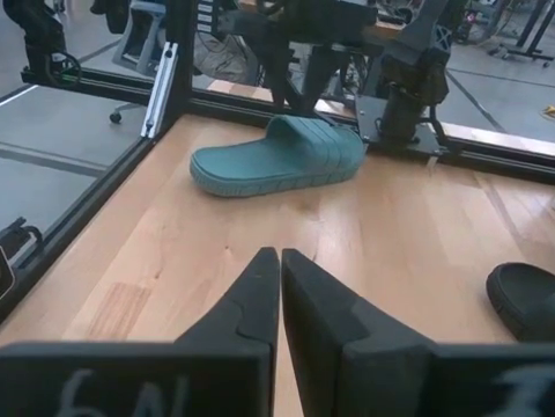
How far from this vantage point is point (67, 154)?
7.106 feet

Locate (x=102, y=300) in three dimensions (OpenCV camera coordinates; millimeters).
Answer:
(-146, 77, 298)

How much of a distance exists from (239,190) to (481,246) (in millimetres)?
290

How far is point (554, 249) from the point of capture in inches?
18.62

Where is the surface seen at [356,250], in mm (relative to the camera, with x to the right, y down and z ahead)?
(84, 45, 409)

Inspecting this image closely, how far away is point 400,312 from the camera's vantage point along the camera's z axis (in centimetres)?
34.7

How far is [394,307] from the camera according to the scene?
0.35 m

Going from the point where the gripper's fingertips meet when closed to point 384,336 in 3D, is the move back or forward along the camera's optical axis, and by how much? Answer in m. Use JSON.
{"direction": "back", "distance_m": 0.050}

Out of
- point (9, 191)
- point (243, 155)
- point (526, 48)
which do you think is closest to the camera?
point (243, 155)

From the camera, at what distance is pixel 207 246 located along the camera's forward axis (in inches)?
14.69

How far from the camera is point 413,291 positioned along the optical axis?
37.3 cm

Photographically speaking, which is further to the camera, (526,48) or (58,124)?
(526,48)

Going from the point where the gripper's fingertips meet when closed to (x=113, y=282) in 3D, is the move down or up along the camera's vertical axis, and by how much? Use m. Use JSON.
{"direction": "down", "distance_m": 0.046}

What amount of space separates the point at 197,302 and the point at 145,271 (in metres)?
0.06

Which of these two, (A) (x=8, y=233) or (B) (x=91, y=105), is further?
(B) (x=91, y=105)

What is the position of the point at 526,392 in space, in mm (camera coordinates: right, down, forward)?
(23, 17, 36)

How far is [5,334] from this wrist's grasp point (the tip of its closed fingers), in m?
0.26

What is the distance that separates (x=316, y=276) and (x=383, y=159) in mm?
552

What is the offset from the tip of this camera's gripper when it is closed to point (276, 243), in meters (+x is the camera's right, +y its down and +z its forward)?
(-0.003, 0.019, 0.285)

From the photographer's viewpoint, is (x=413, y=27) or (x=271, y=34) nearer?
(x=271, y=34)

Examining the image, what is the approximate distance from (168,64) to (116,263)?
36.9 centimetres

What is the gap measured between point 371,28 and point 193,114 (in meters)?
0.33

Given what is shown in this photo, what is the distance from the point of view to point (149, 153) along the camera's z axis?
1.668 feet

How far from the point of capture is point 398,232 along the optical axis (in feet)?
1.48

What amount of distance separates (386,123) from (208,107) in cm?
29.3

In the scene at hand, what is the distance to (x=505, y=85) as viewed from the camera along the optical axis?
4.47 m

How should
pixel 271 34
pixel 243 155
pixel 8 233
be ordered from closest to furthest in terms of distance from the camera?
pixel 8 233 → pixel 271 34 → pixel 243 155
